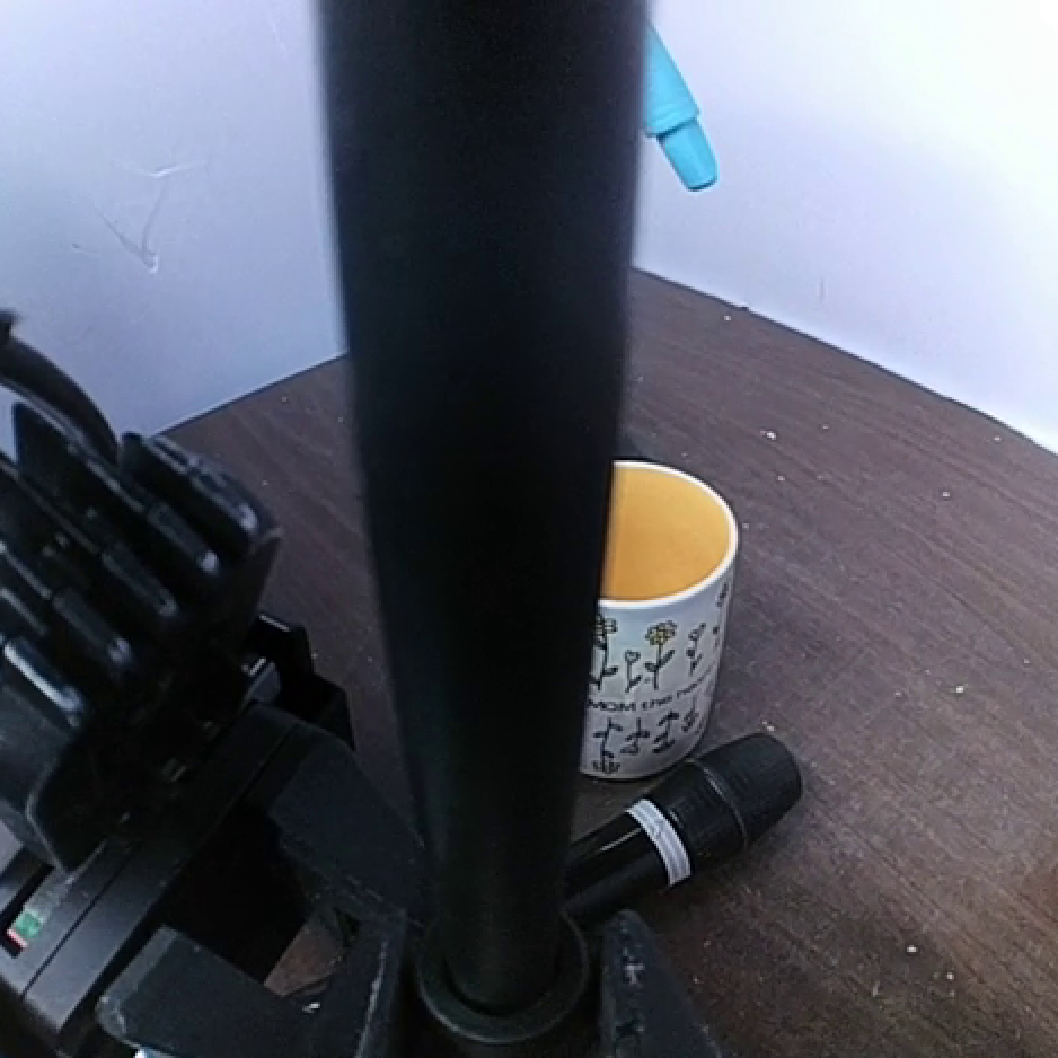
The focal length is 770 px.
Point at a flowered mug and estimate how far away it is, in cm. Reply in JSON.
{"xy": [673, 535], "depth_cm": 32.4}
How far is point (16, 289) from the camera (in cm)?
54.0
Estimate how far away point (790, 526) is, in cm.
46.4
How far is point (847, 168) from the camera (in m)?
0.58
